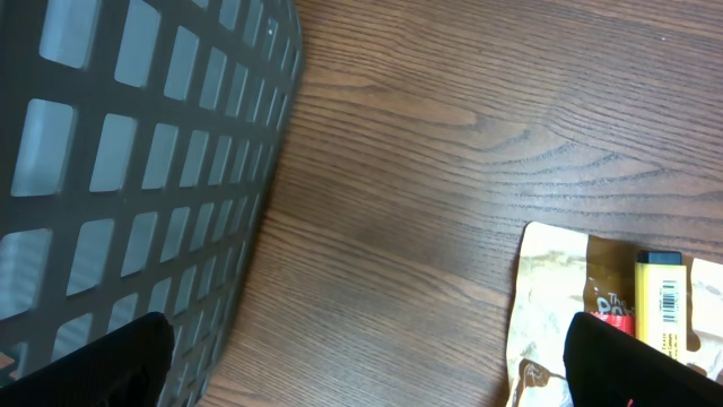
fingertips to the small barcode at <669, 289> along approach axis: 10.5 centimetres.
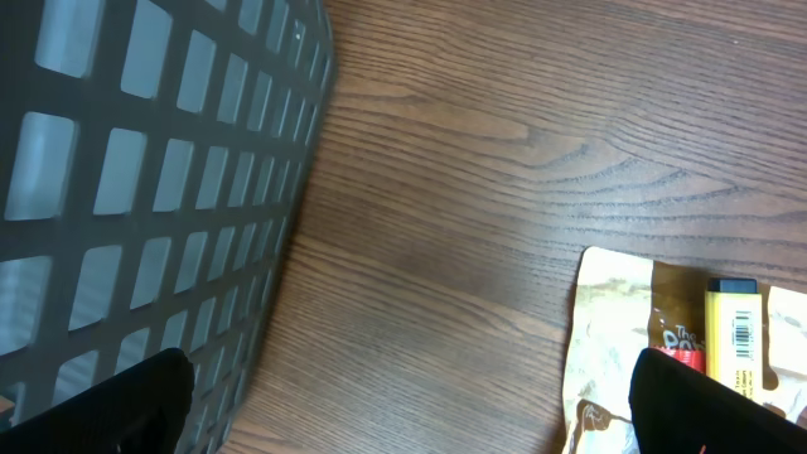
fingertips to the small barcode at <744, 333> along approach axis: 10.5 centimetres.
